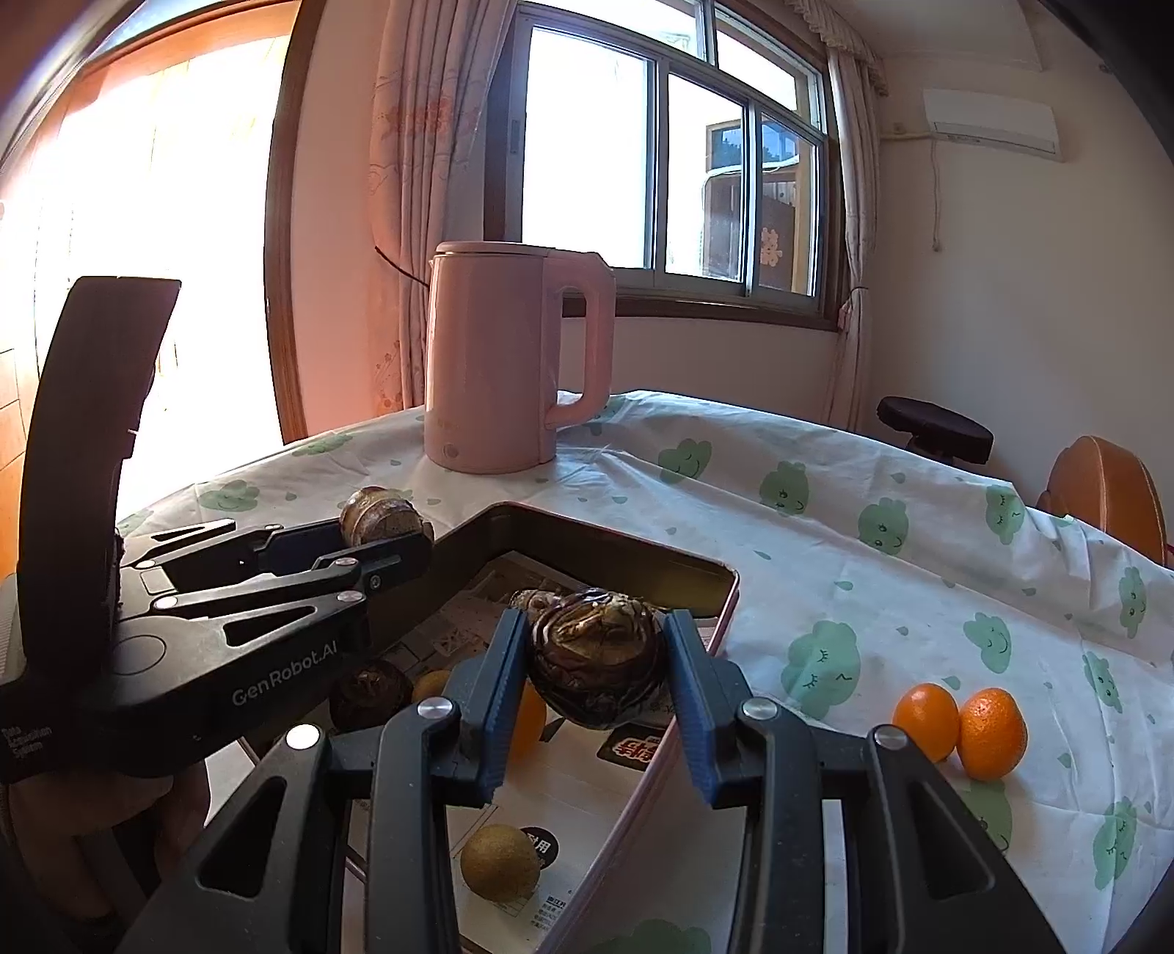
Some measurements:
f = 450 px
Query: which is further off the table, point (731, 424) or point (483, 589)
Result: It's point (731, 424).
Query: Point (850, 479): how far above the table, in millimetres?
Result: Its height is 35 millimeters.
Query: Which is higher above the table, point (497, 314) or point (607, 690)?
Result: It's point (497, 314).
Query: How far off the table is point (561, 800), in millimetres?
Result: Its height is 0 millimeters.
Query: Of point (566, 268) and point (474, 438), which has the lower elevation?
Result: It's point (474, 438).
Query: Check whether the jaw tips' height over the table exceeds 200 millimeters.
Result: no
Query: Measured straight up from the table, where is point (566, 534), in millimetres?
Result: Its height is 31 millimeters.
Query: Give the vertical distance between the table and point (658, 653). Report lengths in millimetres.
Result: Its height is 86 millimeters.
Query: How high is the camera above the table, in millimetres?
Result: The camera is at 169 millimeters.
